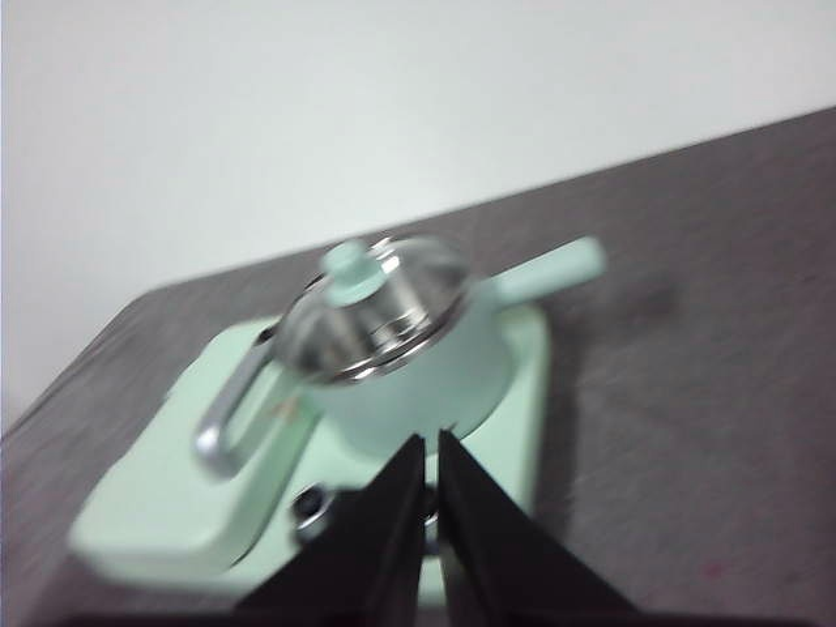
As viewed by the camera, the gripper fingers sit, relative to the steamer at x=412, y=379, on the right.
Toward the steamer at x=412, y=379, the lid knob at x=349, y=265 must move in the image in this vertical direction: down.
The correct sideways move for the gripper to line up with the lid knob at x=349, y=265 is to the left.
